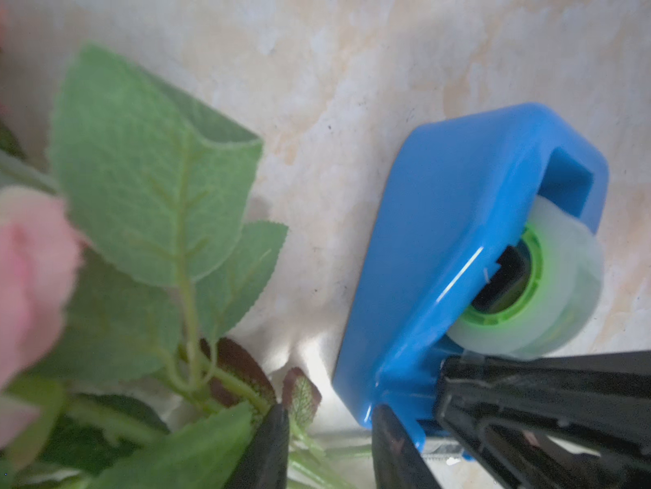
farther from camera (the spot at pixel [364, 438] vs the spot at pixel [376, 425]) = spot at pixel [364, 438]
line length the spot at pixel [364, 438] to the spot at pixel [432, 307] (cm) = 8.7
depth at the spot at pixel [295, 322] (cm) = 10.6
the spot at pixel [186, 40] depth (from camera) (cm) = 7.6
